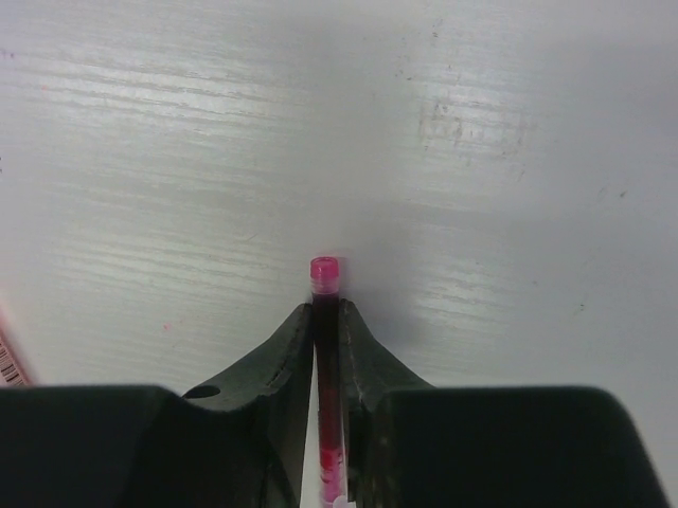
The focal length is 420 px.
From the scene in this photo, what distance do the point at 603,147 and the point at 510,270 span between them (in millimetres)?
46

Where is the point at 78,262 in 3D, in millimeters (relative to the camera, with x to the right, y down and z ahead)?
(-93, 2, 148)

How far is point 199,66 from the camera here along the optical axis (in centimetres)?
12.4

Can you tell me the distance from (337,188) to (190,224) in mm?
51

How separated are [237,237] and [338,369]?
0.056 meters

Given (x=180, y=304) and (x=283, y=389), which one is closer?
(x=283, y=389)

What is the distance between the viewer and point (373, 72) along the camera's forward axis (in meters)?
0.121

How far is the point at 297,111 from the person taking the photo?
12.6 centimetres

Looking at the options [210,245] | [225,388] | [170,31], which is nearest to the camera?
[225,388]

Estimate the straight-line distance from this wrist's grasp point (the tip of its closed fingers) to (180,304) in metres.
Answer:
0.053

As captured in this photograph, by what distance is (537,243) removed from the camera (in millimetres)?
135

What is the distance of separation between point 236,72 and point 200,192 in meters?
0.039

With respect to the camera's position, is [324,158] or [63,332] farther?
[63,332]

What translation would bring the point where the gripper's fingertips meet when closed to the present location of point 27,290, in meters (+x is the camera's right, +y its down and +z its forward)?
(-0.111, -0.007, 0.004)

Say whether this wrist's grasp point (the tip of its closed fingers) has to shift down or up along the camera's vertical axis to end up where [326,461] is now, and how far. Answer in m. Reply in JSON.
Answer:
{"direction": "down", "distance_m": 0.058}

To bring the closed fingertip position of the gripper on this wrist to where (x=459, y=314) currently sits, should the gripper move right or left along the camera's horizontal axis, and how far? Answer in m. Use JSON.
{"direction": "right", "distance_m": 0.046}

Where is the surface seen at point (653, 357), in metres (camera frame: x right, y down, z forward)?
(0.110, 0.035, 0.146)

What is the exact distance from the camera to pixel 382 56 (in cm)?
12.0

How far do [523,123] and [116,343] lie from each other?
0.529 ft

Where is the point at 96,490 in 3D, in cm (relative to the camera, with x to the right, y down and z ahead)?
(-1.7, 1.7, 2.9)

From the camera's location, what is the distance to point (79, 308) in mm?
154

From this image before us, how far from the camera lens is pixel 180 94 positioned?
127mm

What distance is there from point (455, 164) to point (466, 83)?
2.3 cm

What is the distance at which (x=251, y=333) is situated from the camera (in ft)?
0.500

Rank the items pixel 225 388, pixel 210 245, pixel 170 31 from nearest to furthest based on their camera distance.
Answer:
pixel 225 388, pixel 170 31, pixel 210 245

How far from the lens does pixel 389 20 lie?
116 mm

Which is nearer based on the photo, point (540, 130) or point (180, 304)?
point (540, 130)
